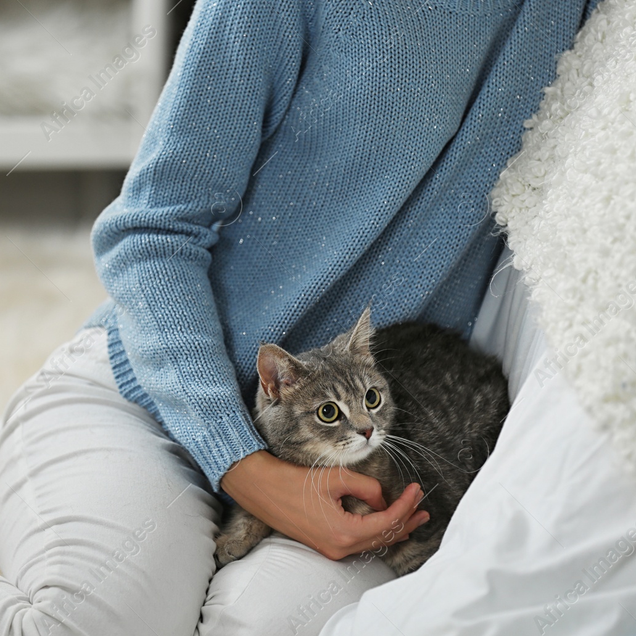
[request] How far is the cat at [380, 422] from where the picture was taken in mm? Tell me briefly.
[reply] It's 781 millimetres away.
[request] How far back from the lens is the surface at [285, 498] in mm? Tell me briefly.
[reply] Approximately 740 millimetres.
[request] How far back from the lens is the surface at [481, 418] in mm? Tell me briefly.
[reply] That's 801 millimetres.
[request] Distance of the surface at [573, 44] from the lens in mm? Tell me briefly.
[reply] Maybe 814 millimetres.
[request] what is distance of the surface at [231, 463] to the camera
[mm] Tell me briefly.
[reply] Close to 746 millimetres.
